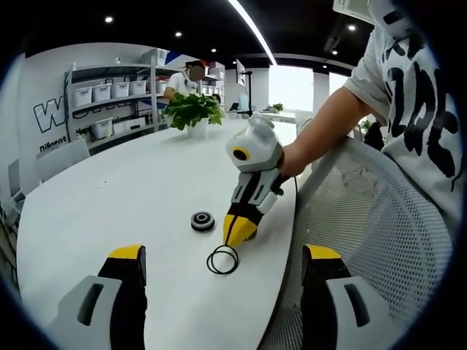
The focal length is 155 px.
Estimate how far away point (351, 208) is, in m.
0.18
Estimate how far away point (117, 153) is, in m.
0.74
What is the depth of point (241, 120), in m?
1.73
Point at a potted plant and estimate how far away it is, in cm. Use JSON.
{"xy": [191, 108], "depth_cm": 82.0}
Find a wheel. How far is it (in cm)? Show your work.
Position in the image: (202, 221)
Edges: (191, 221), (214, 221)
Apparent size = 214 - 191 = 23 px
Real size ≈ 4.1 cm
Distance = focal length · real size / apparent size = 155 · 4.1 / 23 = 27.6 cm
